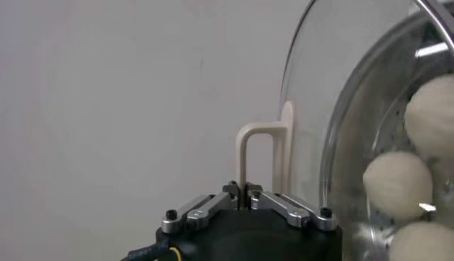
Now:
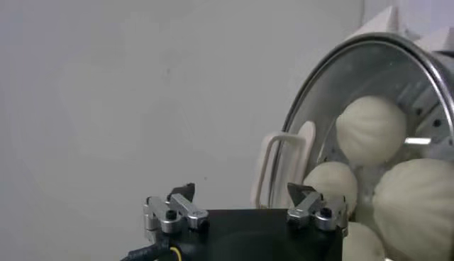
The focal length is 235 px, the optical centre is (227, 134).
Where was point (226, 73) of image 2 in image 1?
[263, 59]
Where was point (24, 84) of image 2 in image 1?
[71, 84]
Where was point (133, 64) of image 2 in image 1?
[169, 57]
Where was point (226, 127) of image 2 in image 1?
[265, 115]
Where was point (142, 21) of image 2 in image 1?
[175, 12]
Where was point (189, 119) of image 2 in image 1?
[227, 109]
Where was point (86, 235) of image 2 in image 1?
[136, 224]
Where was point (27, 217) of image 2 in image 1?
[83, 208]
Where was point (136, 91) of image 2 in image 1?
[173, 84]
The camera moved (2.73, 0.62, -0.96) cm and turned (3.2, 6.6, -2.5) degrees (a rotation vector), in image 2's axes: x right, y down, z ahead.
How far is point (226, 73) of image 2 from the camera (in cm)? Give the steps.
Match in image 1: (263, 59)
Lens distortion: small
Without the rotation = (263, 59) rotated by (-3.2, -6.6, 2.5) degrees = (238, 75)
Parallax in x = 238 - 226 = 12 px
Pixels from centre = 238 - 227 = 11 px
Depth = (focal length * move right - pixels from centre * move ahead) / parallax = (235 * 2.73 - 11 * (-0.96)) / 12 = (641.55 - (-10.56)) / 12 = 652.11 / 12 = 54.3 cm
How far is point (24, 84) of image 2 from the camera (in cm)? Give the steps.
Match in image 1: (71, 84)
Lens distortion: small
Without the rotation = (71, 84) rotated by (-3.2, -6.6, 2.5) degrees = (33, 86)
Parallax in x = 33 - 24 = 9 px, too small to triangulate
Estimated depth ≈ 48.9 cm
